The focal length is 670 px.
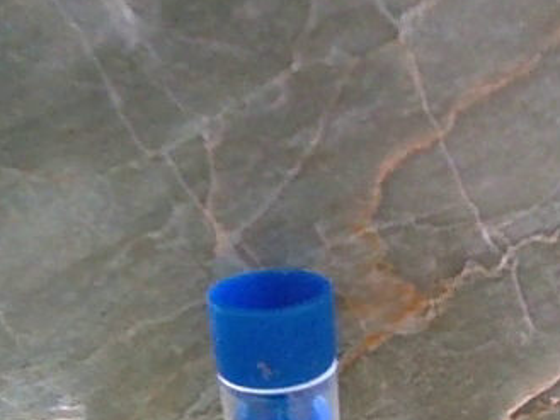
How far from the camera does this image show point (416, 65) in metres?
0.083

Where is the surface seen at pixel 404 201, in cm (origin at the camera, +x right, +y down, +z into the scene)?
(1.6, -0.1, 8.7)

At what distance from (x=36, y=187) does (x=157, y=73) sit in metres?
0.021

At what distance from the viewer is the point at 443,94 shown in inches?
3.30

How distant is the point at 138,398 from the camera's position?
0.094 meters

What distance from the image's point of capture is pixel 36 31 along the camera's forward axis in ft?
0.268

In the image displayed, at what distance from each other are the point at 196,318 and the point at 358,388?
0.025 m

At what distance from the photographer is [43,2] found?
0.265ft

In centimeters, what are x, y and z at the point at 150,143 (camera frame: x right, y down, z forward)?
(-1.6, -0.8, 8.5)

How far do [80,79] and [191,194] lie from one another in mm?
19

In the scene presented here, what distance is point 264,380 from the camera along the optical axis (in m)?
0.079

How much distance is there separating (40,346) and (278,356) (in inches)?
1.39

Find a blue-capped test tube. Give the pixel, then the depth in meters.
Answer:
[273,340], 0.078 meters

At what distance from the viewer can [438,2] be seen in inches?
3.19

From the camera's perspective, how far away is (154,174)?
0.086 metres
